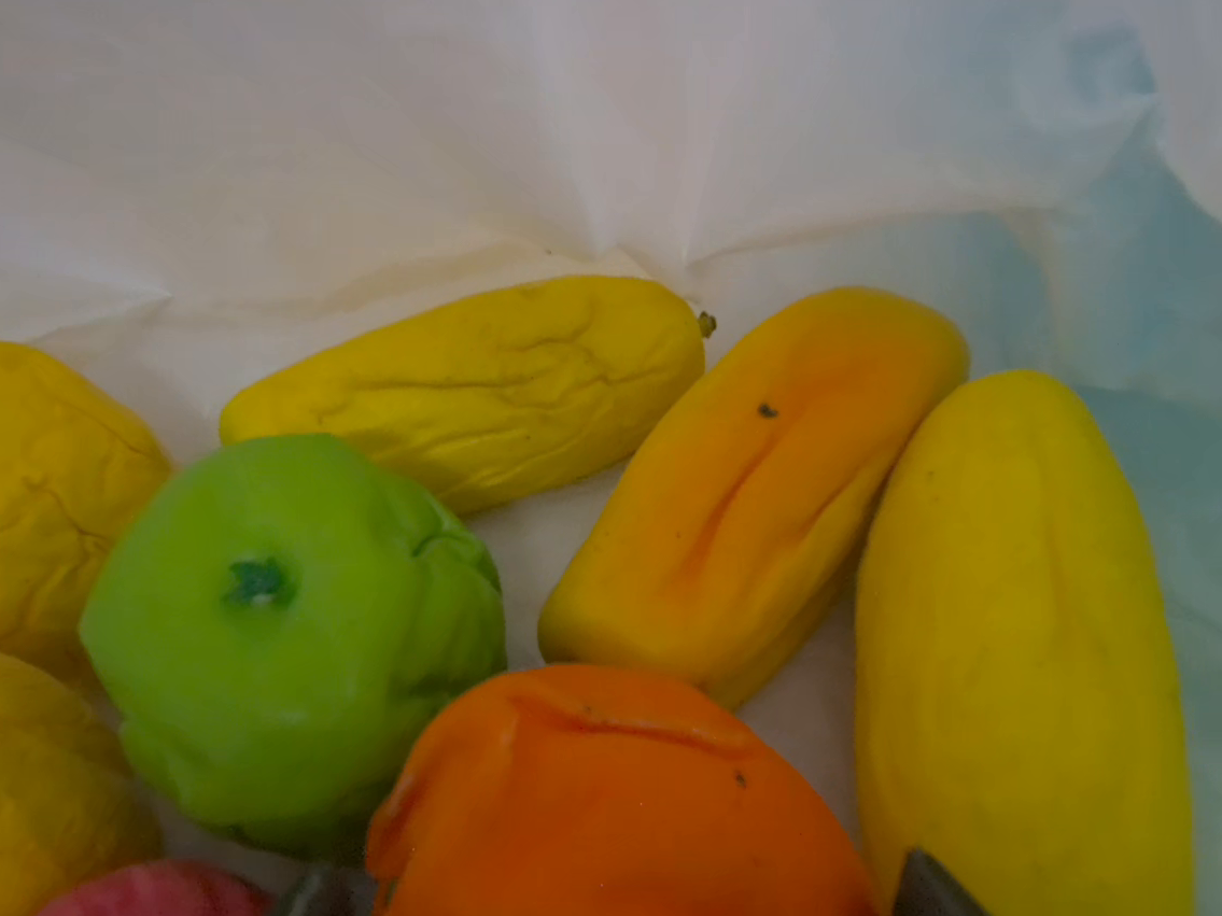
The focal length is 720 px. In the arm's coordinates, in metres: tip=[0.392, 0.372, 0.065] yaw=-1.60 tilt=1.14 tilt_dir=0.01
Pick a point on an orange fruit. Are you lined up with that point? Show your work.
Orange fruit: at (592, 781)
Where the gripper would land if lowered vertically: (626, 888)
Offset right in the picture ≈ -0.002 m
Offset up in the picture ≈ 0.007 m
Picture right, in the arm's axes = (cos(yaw), sin(yaw)) = (cos(-1.60), sin(-1.60)) = (-0.029, -1.000)
Picture up, in the arm's axes = (-sin(yaw), cos(yaw)) = (1.000, -0.029)
Move = offset right * picture right + offset up * picture up = -0.002 * (-0.029, -1.000) + 0.007 * (1.000, -0.029) = (0.007, 0.002) m
New position = tip + move = (0.392, 0.372) + (0.007, 0.002) = (0.399, 0.374) m
Length of the move = sqrt(0.007^2 + 0.002^2) = 0.007 m
Lined up (within 0.02 m)? 0.007 < 0.02, so yes
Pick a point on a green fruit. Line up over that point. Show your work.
Green fruit: at (291, 626)
Where the gripper would land if lowered vertically: (626, 888)
Offset right in the picture ≈ -0.050 m
Offset up in the picture ≈ 0.032 m
Picture right, in the arm's axes = (cos(yaw), sin(yaw)) = (cos(-1.60), sin(-1.60)) = (-0.029, -1.000)
Picture up, in the arm's axes = (-sin(yaw), cos(yaw)) = (1.000, -0.029)
Move = offset right * picture right + offset up * picture up = -0.050 * (-0.029, -1.000) + 0.032 * (1.000, -0.029) = (0.033, 0.049) m
New position = tip + move = (0.392, 0.372) + (0.033, 0.049) = (0.425, 0.421) m
Length of the move = sqrt(0.033^2 + 0.049^2) = 0.059 m
Lined up before the move (within 0.02 m)? 0.059 >= 0.02, so no
